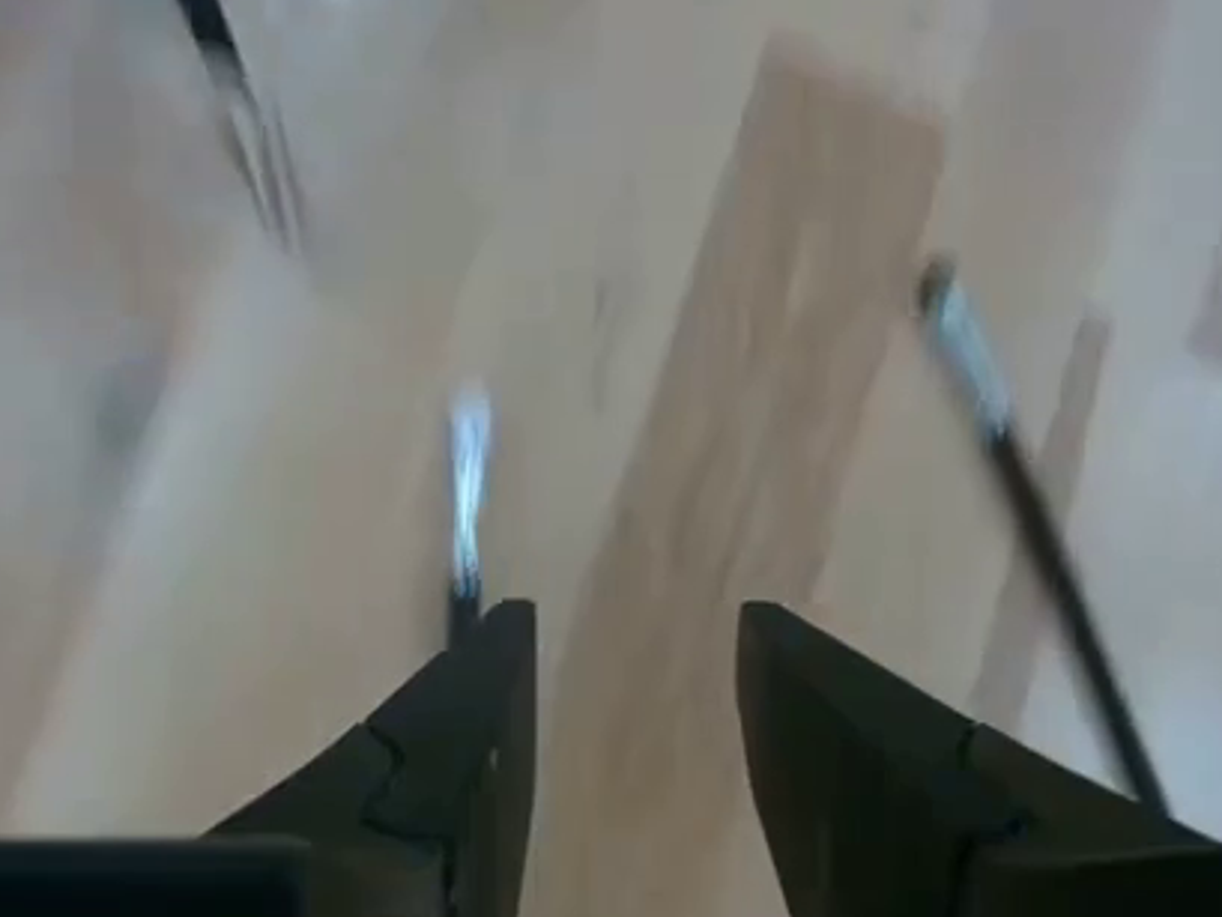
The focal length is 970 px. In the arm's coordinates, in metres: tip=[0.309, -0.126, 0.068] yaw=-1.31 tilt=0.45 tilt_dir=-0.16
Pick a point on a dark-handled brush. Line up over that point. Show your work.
Dark-handled brush: pixel (945, 303)
Going straight down, the gripper lands at: (525, 601)
Error right in the image ~ 0.093 m
Error up in the image ~ 0.064 m
Image right, in the arm's axes = (cos(yaw), sin(yaw)) = (cos(-1.31), sin(-1.31)) = (0.258, -0.966)
Image up, in the arm's axes = (-sin(yaw), cos(yaw)) = (0.966, 0.258)
Move = error right * image right + error up * image up = 0.093 * (0.258, -0.966) + 0.064 * (0.966, 0.258) = (0.086, -0.073) m
New position = tip + move = (0.309, -0.126) + (0.086, -0.073) = (0.395, -0.199) m
Distance to move = sqrt(0.086**2 + (-0.073)**2) = 0.113 m
Lined up already (within 0.02 m)? 0.113 >= 0.02, so no
